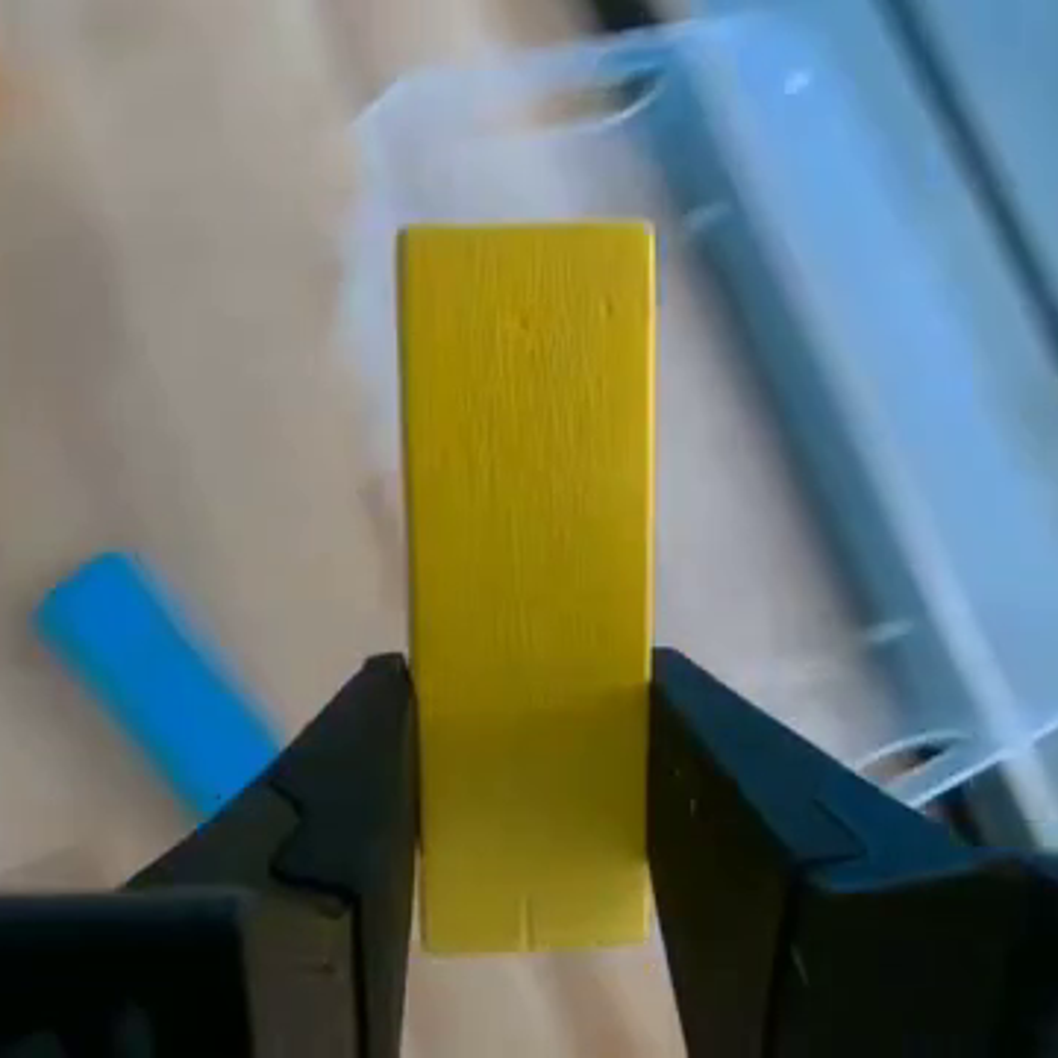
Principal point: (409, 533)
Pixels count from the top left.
<question>Determine the vector, in cm, from the camera's origin to the yellow wooden bar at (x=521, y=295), with components along x right, y up, z backward.</question>
<answer>(0.9, 2.1, -8.7)</answer>
